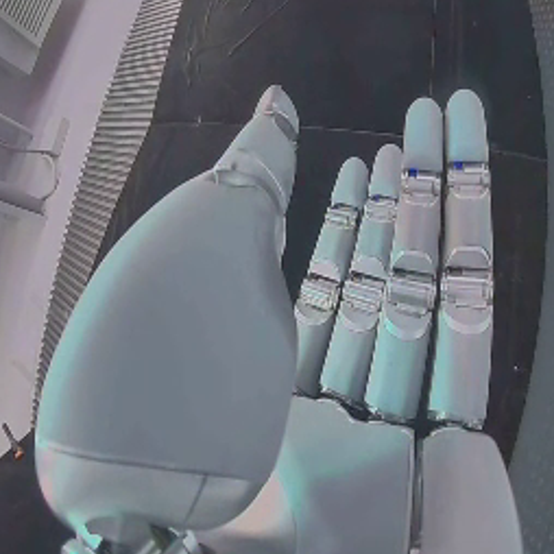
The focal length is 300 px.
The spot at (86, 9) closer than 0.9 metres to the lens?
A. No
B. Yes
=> A. No
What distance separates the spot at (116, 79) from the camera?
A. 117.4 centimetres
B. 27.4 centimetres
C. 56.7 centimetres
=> A. 117.4 centimetres
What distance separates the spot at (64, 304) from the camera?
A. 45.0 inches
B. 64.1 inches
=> A. 45.0 inches
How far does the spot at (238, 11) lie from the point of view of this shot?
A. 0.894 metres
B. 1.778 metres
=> A. 0.894 metres
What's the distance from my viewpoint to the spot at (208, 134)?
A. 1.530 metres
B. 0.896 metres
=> B. 0.896 metres
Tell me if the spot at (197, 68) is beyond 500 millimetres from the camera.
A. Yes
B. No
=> A. Yes
